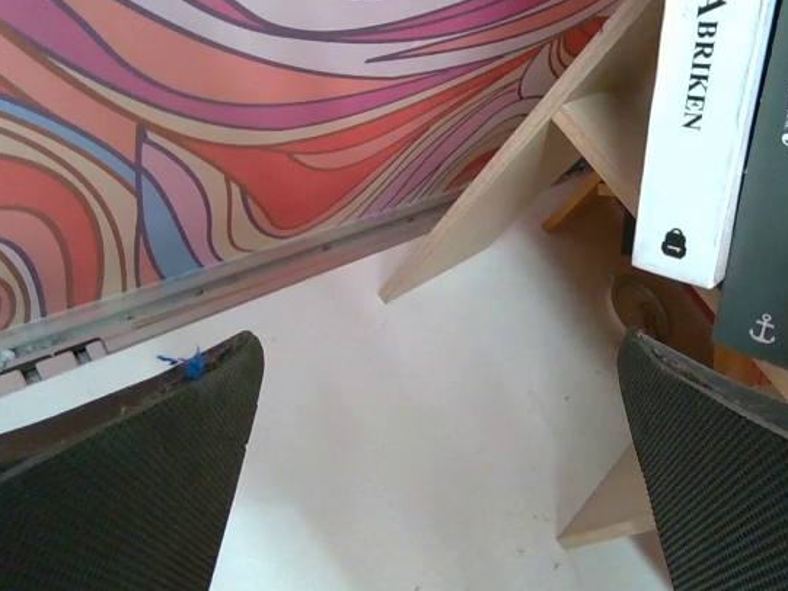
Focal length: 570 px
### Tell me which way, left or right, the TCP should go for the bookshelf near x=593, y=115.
right

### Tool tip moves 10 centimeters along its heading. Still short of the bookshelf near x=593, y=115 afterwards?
yes

